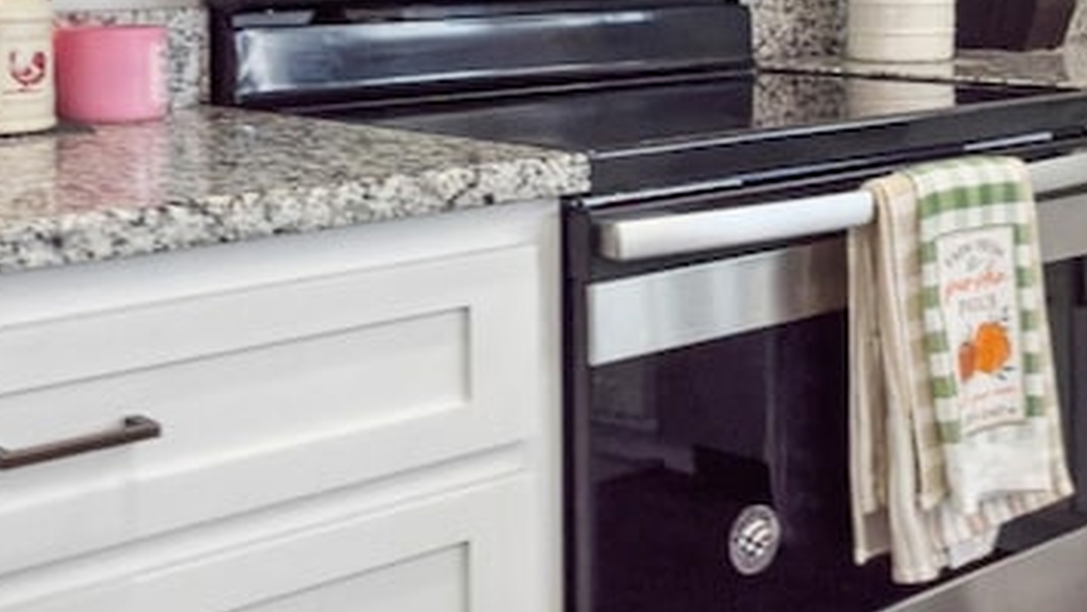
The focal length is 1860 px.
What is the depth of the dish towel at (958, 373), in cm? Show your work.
Edge pixels: (932, 163), (959, 573)
Physical size ≈ 36.5 cm
Apparent size = √((959 − 932)² + (573 − 163)²) = 411 px
Distance from the camera = focal length × physical size ÷ apparent size = 1860 × 36.5 ÷ 411 = 165.2 cm
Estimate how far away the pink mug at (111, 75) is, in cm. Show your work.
Edge pixels: (54, 75), (168, 75)
Physical size ≈ 10.1 cm
Apparent size = 168 − 54 = 114 px
Distance from the camera = focal length × physical size ÷ apparent size = 1860 × 10.1 ÷ 114 = 164.8 cm
